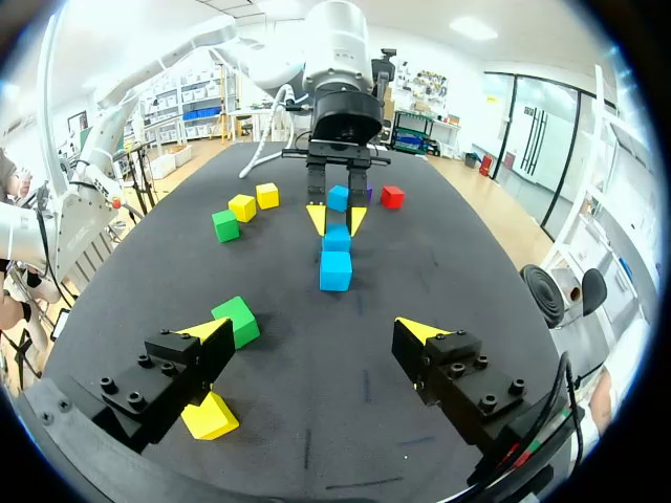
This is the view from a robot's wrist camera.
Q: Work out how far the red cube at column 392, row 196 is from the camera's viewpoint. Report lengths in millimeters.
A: It's about 365 mm away.
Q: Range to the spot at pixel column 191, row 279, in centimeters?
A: Estimated at 22.7 cm.
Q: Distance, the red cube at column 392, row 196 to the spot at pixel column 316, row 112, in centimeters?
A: That's roughly 21.5 cm.
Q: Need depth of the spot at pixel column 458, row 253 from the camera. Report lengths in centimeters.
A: Estimated at 29.6 cm.
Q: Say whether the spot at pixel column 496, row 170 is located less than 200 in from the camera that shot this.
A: yes
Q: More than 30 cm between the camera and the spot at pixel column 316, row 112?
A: no
